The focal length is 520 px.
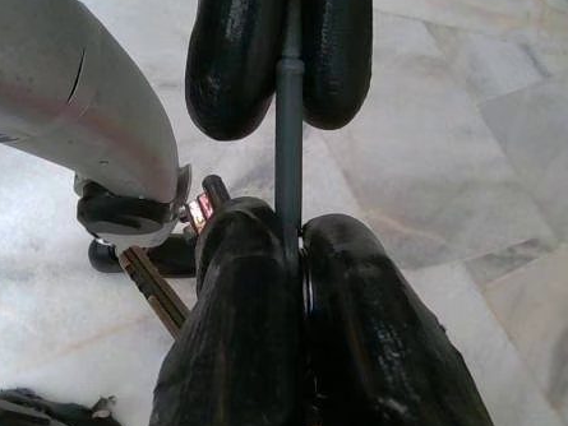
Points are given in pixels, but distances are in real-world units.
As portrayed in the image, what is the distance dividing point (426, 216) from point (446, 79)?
0.289 m

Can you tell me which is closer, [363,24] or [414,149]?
[363,24]

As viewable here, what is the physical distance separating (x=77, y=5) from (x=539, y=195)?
87.8cm

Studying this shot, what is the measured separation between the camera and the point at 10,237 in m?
0.756

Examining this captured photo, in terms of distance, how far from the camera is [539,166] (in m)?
0.956

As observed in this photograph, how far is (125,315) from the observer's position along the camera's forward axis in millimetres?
741

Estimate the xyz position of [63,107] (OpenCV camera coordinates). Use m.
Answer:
(-0.119, -0.057, 0.276)

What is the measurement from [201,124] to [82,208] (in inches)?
14.79

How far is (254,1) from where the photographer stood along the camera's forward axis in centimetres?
9.0

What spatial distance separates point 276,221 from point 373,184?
0.821 m

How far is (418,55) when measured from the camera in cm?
100.1

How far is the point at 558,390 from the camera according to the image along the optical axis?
0.829 meters

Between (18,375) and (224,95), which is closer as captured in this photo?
(224,95)

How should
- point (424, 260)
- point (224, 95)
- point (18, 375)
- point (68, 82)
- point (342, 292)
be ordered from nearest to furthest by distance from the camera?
1. point (342, 292)
2. point (224, 95)
3. point (68, 82)
4. point (18, 375)
5. point (424, 260)

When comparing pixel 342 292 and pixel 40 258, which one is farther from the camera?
pixel 40 258

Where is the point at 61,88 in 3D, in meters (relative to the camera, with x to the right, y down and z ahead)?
(-0.116, -0.065, 0.269)

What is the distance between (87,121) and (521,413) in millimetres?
796

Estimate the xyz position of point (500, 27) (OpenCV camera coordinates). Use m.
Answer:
(0.445, -0.381, 1.055)

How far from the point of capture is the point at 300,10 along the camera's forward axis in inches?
3.78

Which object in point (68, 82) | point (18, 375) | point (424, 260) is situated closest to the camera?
point (68, 82)

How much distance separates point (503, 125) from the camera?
97.4cm

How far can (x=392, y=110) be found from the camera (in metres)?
0.949
